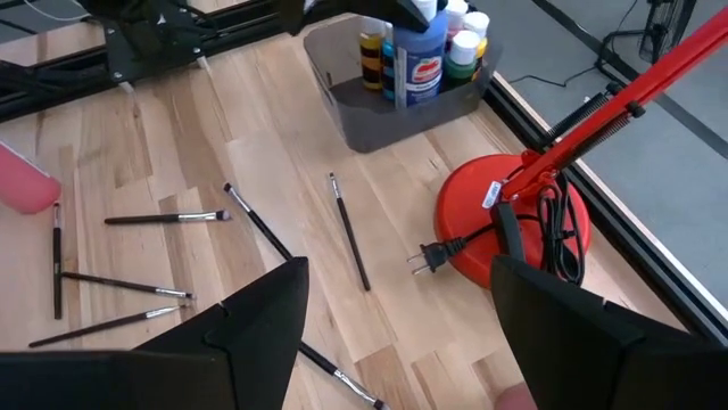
Looking at the image, does the blue paint bottle at (418, 55) sit to the right of the end effector? Answer: yep
Based on the hand-eye camera, up or down to aim at the blue paint bottle at (418, 55)? Answer in a sentence. Answer: Camera frame says up.
how far forward must the claw go to be level with the blue paint bottle at (418, 55)
Answer in a sentence. Answer: It's 29.0 centimeters.
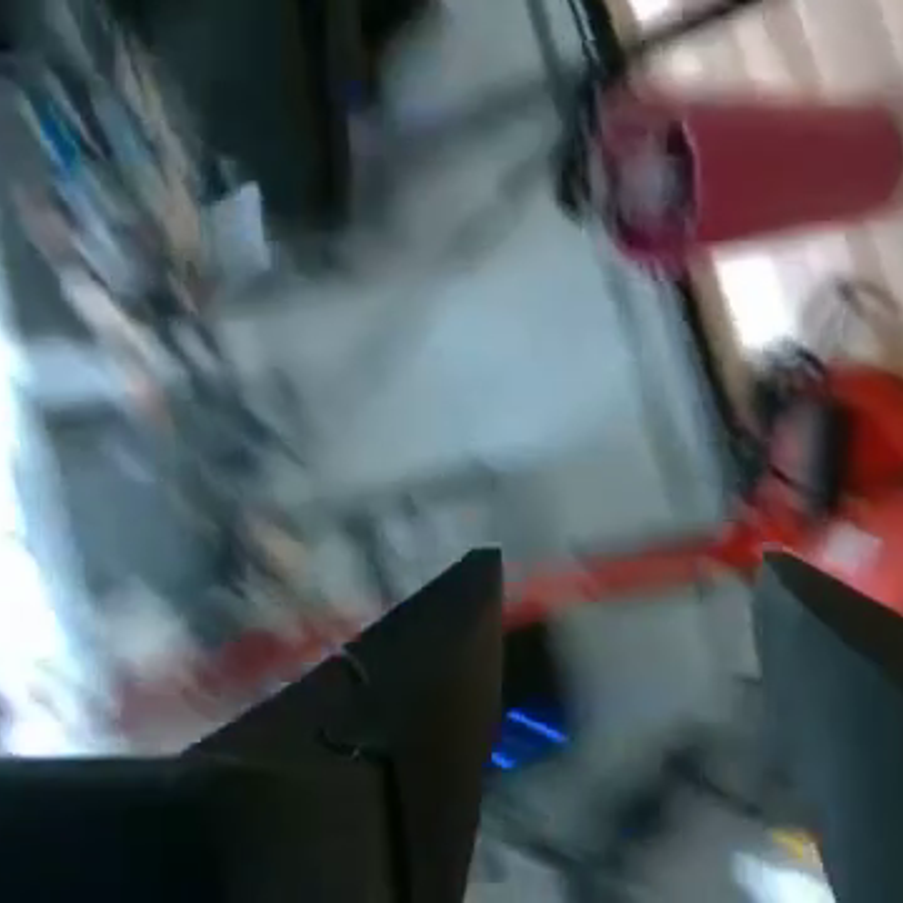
Looking at the image, does the cup at (748, 171) sit to the right of the end effector? Answer: yep
Based on the hand-eye camera, up or down to aim at the cup at (748, 171)? Answer in a sentence. Answer: Camera frame says up.
how far forward must the claw go to be level with the cup at (748, 171)
Answer in a sentence. Answer: It's 24.4 centimeters.
